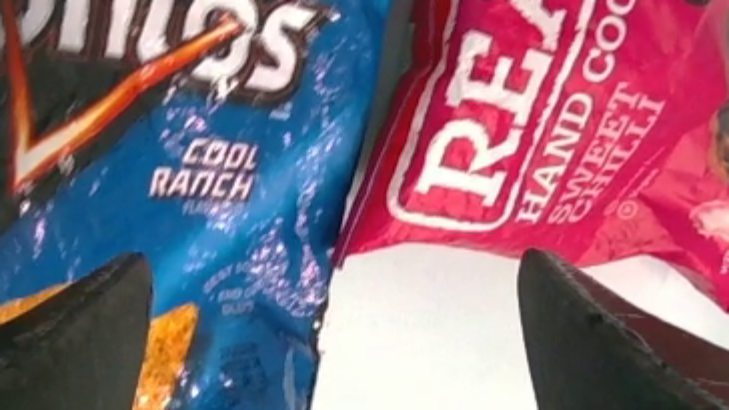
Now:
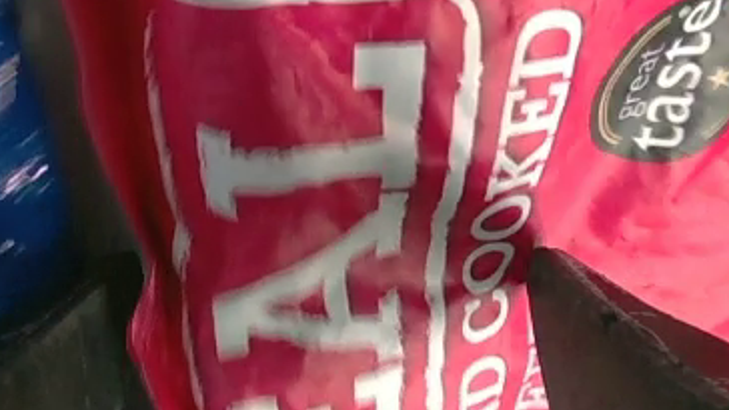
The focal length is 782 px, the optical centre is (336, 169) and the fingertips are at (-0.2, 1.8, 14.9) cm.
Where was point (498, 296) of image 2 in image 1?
[608, 59]
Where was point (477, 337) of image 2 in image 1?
[588, 76]
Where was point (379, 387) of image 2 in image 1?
[536, 65]
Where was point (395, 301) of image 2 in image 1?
[562, 15]
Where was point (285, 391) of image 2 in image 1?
[496, 35]
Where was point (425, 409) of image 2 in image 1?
[546, 102]
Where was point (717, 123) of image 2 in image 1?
out of view
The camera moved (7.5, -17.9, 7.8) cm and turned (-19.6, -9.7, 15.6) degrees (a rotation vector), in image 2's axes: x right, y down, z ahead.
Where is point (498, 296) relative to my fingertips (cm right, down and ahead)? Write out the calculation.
In image 1: (608, 59)
Lens distortion: small
Corrected for the turn = (608, 59) rotated by (19.6, 9.7, -15.6) degrees = (727, -371)
Disparity in y = -371 - 296 = -667 px
Pixels from centre = -371 - 169 = -540 px
Depth = (focal length * move down - pixels from centre * move ahead) / disparity = (782 * (-17.9) - (-540) * 7.8) / (-667) = (-13997.8 - (-4212)) / (-667) = -9785.8 / (-667) = 14.7 cm
Right of the camera = (x - centre x) * depth / focal length = (498 - 336) * 14.7 / 782 = 3.0 cm
Down from the camera = (y - centre y) * depth / focal length = (296 - 169) * 14.7 / 782 = 2.4 cm
Offset = (right, down, depth) - fingertips = (3.0, 2.4, 14.7) - (-0.2, 1.8, 14.9) = (3.2, 0.6, -0.2) cm
Would closing now pinch that exact spot? maybe
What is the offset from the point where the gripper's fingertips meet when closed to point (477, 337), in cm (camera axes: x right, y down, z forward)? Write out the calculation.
In image 1: (588, 76)
Lens distortion: small
Corrected for the turn = (588, 76) rotated by (19.6, 9.7, -15.6) degrees = (705, -339)
Disparity in y = -339 - 337 = -676 px
Pixels from centre = -339 - 169 = -508 px
Depth = (focal length * move down - pixels from centre * move ahead) / disparity = (782 * (-17.9) - (-508) * 7.8) / (-676) = (-13997.8 - (-3962.4)) / (-676) = -10035.4 / (-676) = 14.8 cm
Right of the camera = (x - centre x) * depth / focal length = (477 - 336) * 14.8 / 782 = 2.7 cm
Down from the camera = (y - centre y) * depth / focal length = (337 - 169) * 14.8 / 782 = 3.2 cm
Offset = (right, down, depth) - fingertips = (2.7, 3.2, 14.8) - (-0.2, 1.8, 14.9) = (2.9, 1.4, -0.1) cm
Would closing now pinch that exact spot? maybe
